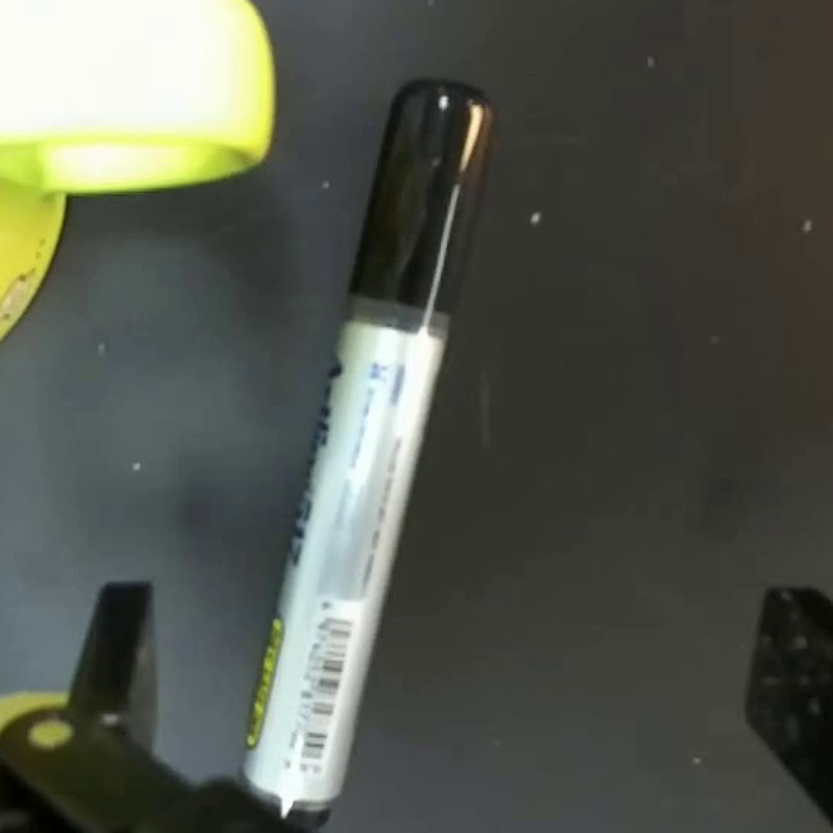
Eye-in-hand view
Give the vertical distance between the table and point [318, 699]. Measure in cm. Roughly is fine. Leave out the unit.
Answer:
2
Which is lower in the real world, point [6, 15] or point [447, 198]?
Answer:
point [447, 198]
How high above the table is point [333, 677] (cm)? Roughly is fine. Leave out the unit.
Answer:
2
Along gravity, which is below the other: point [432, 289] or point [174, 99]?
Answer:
point [432, 289]
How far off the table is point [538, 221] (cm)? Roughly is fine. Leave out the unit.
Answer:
0
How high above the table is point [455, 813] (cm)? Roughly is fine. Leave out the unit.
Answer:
0
